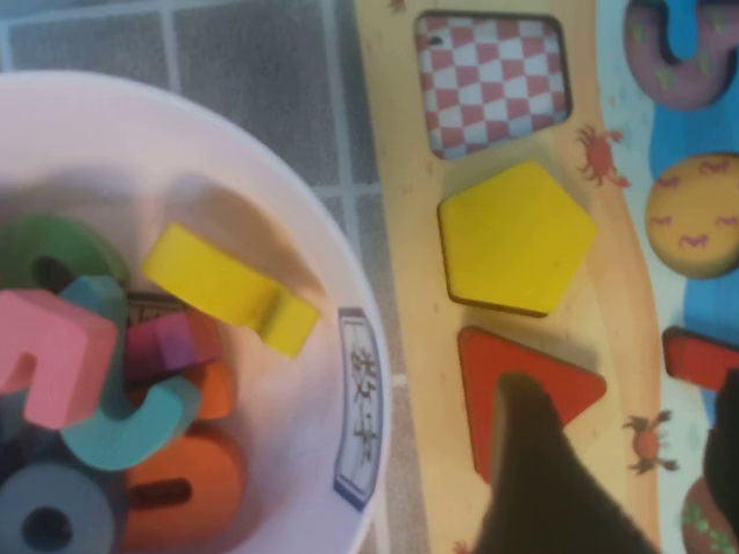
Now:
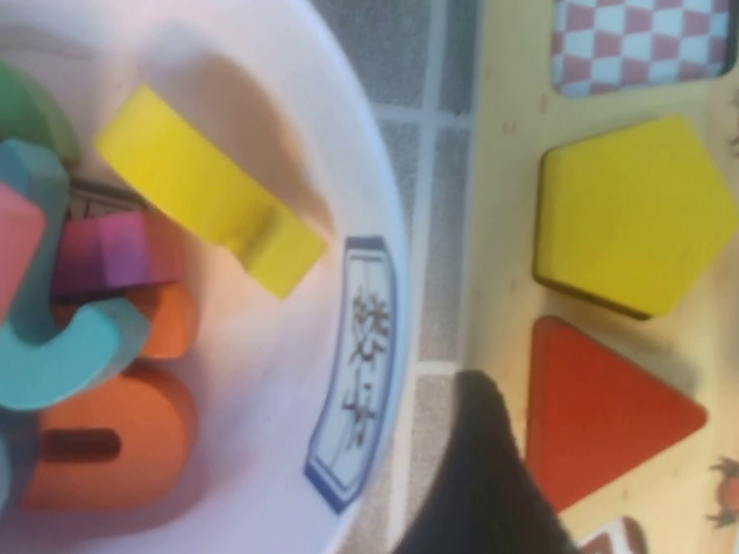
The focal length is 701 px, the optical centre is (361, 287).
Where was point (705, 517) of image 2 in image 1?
[628, 467]
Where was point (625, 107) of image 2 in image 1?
[495, 158]
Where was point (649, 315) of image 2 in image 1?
[545, 313]
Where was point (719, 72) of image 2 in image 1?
[564, 118]
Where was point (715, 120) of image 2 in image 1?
[566, 155]
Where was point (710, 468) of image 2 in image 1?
[623, 426]
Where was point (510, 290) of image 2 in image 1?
[434, 312]
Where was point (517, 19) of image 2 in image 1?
[400, 107]
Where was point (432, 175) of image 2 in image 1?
[358, 234]
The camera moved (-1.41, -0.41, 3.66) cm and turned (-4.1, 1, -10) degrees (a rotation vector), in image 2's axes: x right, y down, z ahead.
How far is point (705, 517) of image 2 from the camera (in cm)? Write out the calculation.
Match in image 1: (628, 467)
Lens distortion: small
Without the rotation = (628, 467) rotated by (4.1, -1, 10) degrees = (579, 455)
Disparity in x = 579 − 705 = -126 px
Pixels from centre = 579 − 361 = 218 px
Depth = (focal length × move right − pixels from centre × move ahead) / disparity = (701 × (-1.41) − 218 × 3.66) / (-126) = (-988.41 − 797.88) / (-126) = -1786.29 / (-126) = 14.2 cm
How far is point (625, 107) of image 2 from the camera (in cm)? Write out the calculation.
Match in image 1: (495, 158)
Lens distortion: small
Without the rotation = (495, 158) rotated by (4.1, -1, 10) degrees = (509, 131)
Disparity in x = 509 − 625 = -116 px
Pixels from centre = 509 − 361 = 148 px
Depth = (focal length × move right − pixels from centre × move ahead) / disparity = (701 × (-1.41) − 148 × 3.66) / (-116) = (-988.41 − 541.68) / (-116) = -1530.09 / (-116) = 13.2 cm
